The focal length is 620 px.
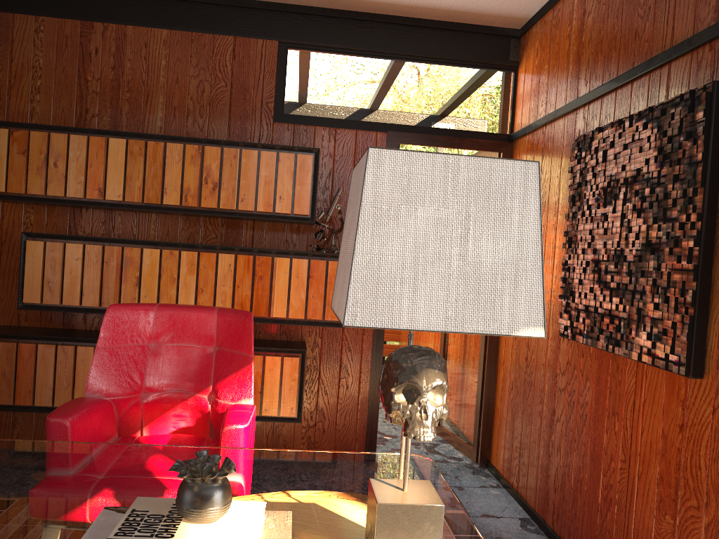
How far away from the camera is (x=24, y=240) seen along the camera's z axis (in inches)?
123

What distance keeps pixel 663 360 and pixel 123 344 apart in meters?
1.87

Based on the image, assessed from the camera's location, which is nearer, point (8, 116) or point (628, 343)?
point (628, 343)

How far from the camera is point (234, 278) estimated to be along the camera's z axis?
3.23 meters

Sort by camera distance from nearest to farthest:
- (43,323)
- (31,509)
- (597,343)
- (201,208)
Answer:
1. (31,509)
2. (597,343)
3. (201,208)
4. (43,323)

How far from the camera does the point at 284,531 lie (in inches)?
45.9

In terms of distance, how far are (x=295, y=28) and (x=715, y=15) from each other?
2.24 m

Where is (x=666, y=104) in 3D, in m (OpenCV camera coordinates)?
(0.99, -0.53, 2.01)

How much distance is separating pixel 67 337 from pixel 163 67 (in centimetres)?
154

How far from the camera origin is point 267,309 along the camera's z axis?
3.22 m

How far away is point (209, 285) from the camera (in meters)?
3.19

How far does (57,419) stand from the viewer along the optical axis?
185 cm

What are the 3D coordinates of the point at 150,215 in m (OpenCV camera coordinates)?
(-1.16, -0.30, 3.45)

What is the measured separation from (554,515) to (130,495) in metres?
2.05

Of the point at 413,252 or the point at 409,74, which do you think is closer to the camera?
the point at 413,252

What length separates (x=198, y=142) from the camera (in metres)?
3.19

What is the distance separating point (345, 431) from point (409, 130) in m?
1.78

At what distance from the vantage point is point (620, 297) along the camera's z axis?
7.25ft

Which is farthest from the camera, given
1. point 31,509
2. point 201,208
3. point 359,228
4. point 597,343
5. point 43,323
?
point 43,323

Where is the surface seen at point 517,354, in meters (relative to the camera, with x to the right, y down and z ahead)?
(0.85, 0.46, 3.36)

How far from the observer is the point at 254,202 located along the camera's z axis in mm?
3199

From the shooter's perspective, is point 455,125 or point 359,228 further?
point 455,125

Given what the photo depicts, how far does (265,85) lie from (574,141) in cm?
170
